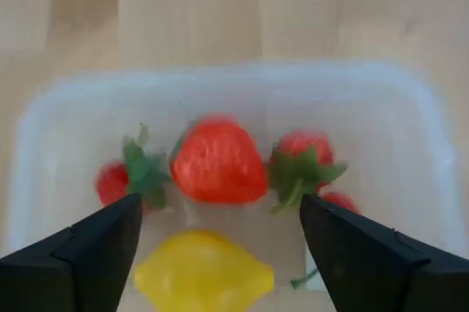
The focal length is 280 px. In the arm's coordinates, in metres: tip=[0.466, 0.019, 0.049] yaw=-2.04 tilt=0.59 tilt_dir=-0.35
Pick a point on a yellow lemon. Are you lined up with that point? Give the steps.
Yellow lemon: pixel (204, 273)
Going straight down, the gripper lands at: (223, 213)
Gap right in the picture ≈ -0.009 m
Gap up in the picture ≈ -0.027 m
Picture right, in the arm's axes = (cos(yaw), sin(yaw)) = (cos(-2.04), sin(-2.04)) = (-0.452, -0.892)
Picture up, in the arm's axes = (-sin(yaw), cos(yaw)) = (0.892, -0.452)
Move = gap right × picture right + gap up × picture up = -0.009 × (-0.452, -0.892) + (-0.027) × (0.892, -0.452) = (-0.020, 0.020) m
Target = tip + move = (0.466, 0.019) + (-0.020, 0.020) = (0.446, 0.039) m
Length of the move = √((-0.020)² + 0.020²) = 0.028 m
Lined up (within 0.02 m)? 0.028 ≥ 0.02, so no
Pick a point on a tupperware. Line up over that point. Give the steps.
Tupperware: pixel (221, 74)
Going straight down, the gripper lands at: (223, 213)
Gap right in the picture ≈ 0.000 m
Gap up in the picture ≈ 0.083 m
Picture right, in the arm's axes = (cos(yaw), sin(yaw)) = (cos(-2.04), sin(-2.04)) = (-0.452, -0.892)
Picture up, in the arm's axes = (-sin(yaw), cos(yaw)) = (0.892, -0.452)
Move = gap right × picture right + gap up × picture up = 0.000 × (-0.452, -0.892) + 0.083 × (0.892, -0.452) = (0.074, -0.038) m
Target = tip + move = (0.466, 0.019) + (0.074, -0.038) = (0.540, -0.019) m
Length of the move = √(0.074² + (-0.038)²) = 0.083 m
Lined up to begin with (within 0.02 m)? 0.083 ≥ 0.02, so no
